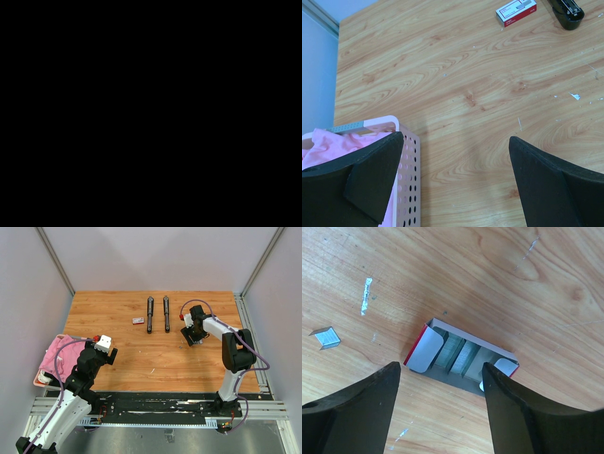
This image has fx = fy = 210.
Which one is less deep in the scene, the spot at pixel (513, 400) or the open red-and-white box at (420, 347)?
the spot at pixel (513, 400)
The open red-and-white box at (420, 347) and the spot at pixel (406, 242): distance? A rough figure will do. Say it as you would aloud.
sixty-two millimetres
Could you estimate how far the spot at pixel (434, 242) is from the camera? A rough figure will do. Say it as you would aloud.
one hundred fourteen millimetres
How far off is the spot at pixel (513, 422) from whoever took this picture? A rough figure will do. Say it as you would aloud.
eighty-one millimetres
Estimate, in the real 3D scene, the distance from the spot at pixel (522, 300) to the spot at pixel (391, 309). A rough figure will do. Say it as you would aloud.
eighty-six millimetres
depth from camera for the spot at pixel (406, 242)
A rough figure will do. Say it as you would aloud.
one hundred thirteen millimetres
I want to know how far the spot at pixel (391, 309) is from the camera. A rough figure will do. Say it as you would aloud.
one hundred thirty-four millimetres
Report the depth value at the spot at pixel (522, 300). A rough figure will do. Say it as you would aloud.
one hundred thirty-six millimetres
